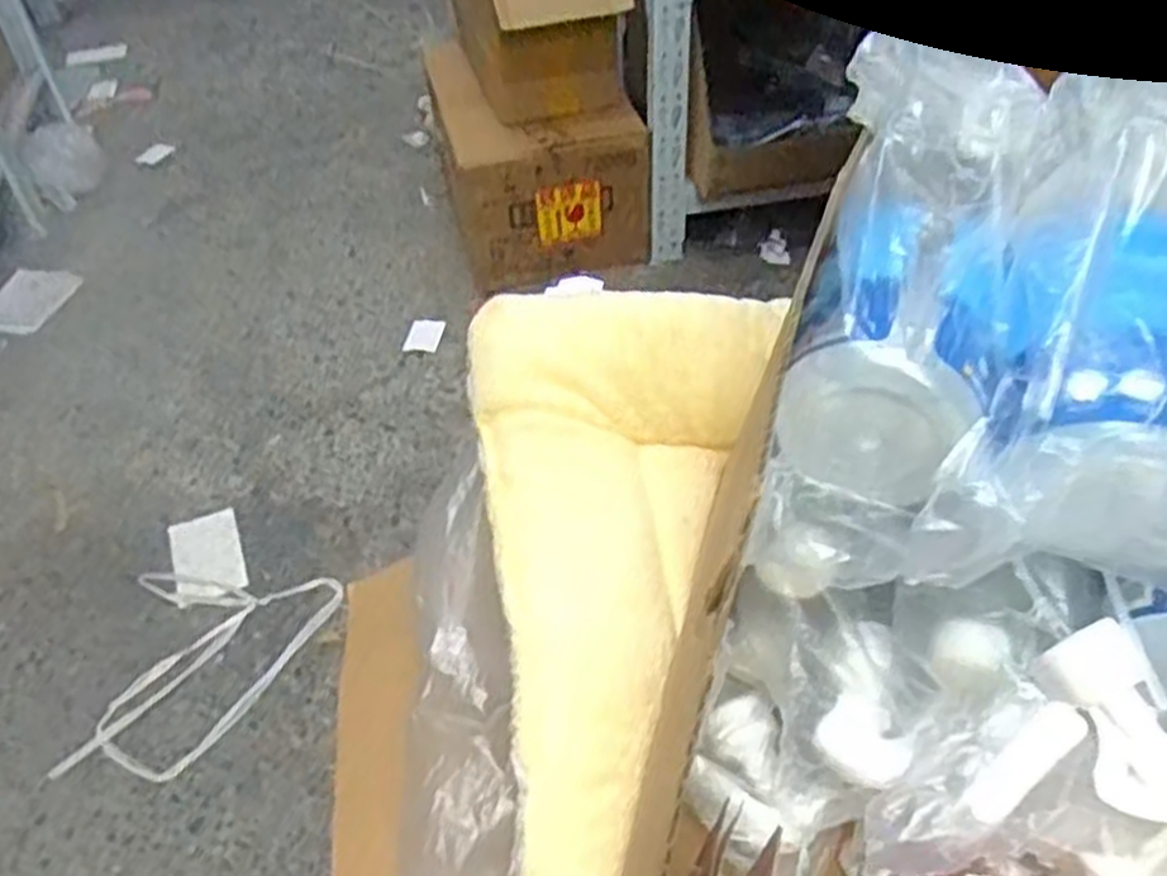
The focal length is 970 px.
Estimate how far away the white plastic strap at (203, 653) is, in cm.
99.9
